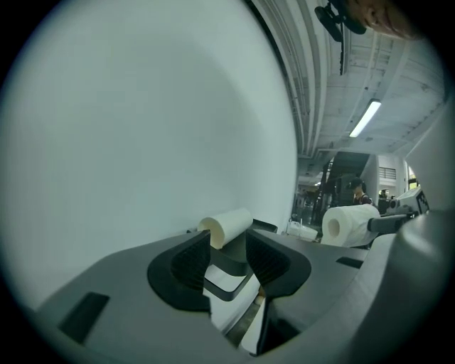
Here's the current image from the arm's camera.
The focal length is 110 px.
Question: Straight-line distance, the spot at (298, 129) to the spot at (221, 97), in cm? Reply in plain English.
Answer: The direct distance between the spot at (298, 129) and the spot at (221, 97) works out to 271.0 cm.

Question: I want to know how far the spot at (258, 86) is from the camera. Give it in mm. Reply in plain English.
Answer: The spot at (258, 86) appears at a camera distance of 363 mm.

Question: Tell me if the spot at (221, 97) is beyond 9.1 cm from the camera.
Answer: yep

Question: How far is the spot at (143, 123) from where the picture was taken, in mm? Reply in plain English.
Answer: Measured from the camera, the spot at (143, 123) is 100 mm away.

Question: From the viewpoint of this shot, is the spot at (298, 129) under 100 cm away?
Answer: nope

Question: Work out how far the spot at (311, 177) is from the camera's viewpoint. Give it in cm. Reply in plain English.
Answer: From the lens, the spot at (311, 177) is about 459.7 cm away.

